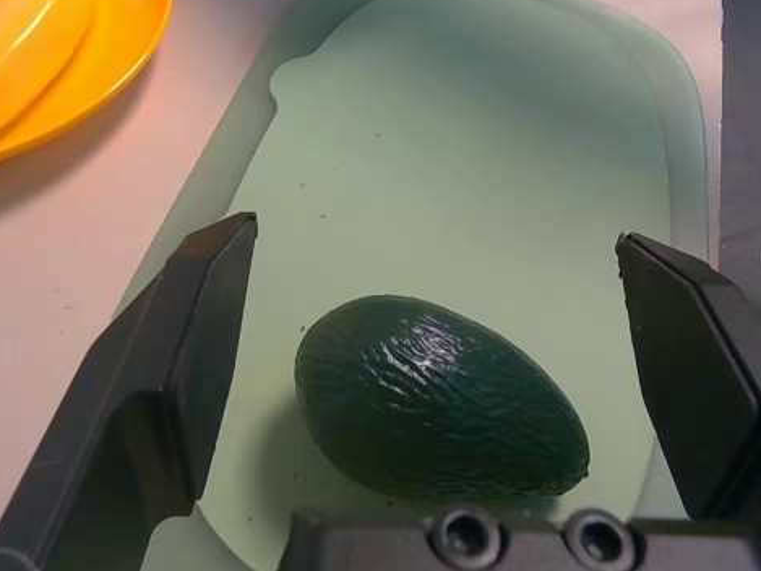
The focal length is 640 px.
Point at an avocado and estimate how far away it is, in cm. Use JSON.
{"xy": [425, 407], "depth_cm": 14.8}
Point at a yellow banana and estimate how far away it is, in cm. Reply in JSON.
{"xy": [33, 30], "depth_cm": 25.7}
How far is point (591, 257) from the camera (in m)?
0.236
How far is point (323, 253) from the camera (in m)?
0.234
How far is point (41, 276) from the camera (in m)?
0.225
